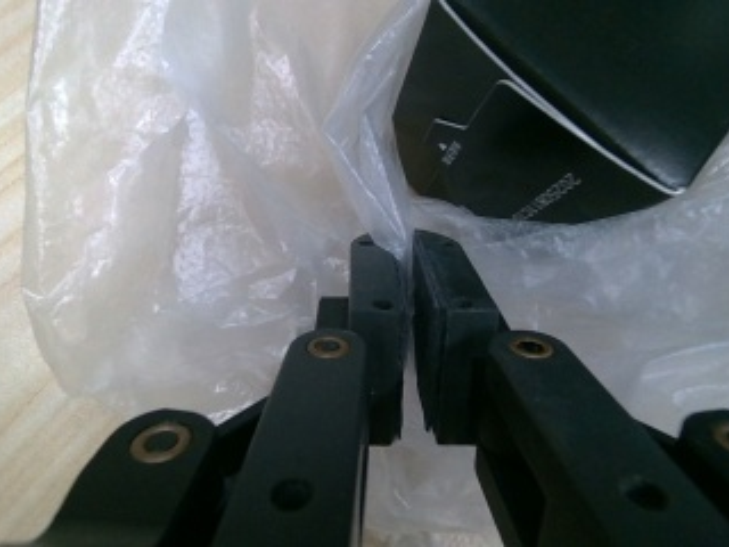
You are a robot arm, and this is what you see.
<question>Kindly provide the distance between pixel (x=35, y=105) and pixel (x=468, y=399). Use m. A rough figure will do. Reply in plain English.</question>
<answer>A straight line from pixel (x=35, y=105) to pixel (x=468, y=399) would be 0.12 meters long.</answer>
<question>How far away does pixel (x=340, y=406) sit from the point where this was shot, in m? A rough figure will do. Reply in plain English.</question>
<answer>From where the picture was taken, pixel (x=340, y=406) is about 0.06 meters away.</answer>
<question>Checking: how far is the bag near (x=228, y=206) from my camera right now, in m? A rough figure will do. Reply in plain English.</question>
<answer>The estimated depth of the bag near (x=228, y=206) from the camera is 0.12 meters.</answer>
